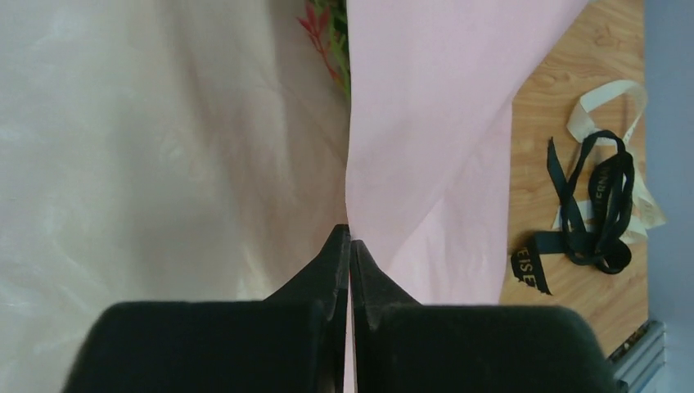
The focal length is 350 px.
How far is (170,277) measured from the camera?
0.542 feet

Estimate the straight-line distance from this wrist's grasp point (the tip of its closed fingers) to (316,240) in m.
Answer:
0.07

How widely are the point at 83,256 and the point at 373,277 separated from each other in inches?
5.05

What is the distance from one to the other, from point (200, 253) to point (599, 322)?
1.677 feet

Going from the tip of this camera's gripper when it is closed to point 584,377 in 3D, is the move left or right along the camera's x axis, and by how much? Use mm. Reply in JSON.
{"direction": "right", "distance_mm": 20}

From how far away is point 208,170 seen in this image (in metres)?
0.17

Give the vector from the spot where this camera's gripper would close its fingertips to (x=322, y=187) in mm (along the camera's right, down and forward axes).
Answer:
(-17, -26, 63)

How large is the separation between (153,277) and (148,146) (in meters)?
0.06

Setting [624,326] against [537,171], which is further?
[624,326]

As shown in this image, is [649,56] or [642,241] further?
[649,56]

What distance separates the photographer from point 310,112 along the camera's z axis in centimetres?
20.6

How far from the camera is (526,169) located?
1.135ft

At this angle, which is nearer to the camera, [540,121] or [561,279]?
[540,121]

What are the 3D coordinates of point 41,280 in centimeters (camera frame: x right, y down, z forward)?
(-12.4, 3.2, 13.8)

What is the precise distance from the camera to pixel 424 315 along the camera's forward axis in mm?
33

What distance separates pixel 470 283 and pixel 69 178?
256mm

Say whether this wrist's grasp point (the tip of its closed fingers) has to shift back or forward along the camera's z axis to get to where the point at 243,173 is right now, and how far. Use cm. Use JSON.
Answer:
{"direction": "forward", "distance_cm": 3.4}

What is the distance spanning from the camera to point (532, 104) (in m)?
0.35

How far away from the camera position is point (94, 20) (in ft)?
0.48

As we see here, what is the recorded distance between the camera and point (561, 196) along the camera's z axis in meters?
0.39

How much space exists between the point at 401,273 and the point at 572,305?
30.2cm

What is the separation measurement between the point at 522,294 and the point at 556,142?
0.17 metres

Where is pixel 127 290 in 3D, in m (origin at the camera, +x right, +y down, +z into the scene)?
(-0.100, 0.040, 0.155)

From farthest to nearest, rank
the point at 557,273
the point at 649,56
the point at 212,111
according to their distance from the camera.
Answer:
the point at 649,56, the point at 557,273, the point at 212,111

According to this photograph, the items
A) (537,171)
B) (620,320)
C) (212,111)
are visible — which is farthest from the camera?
(620,320)

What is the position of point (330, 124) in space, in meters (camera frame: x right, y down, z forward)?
(-0.014, -0.046, 0.214)

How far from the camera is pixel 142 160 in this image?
157 mm
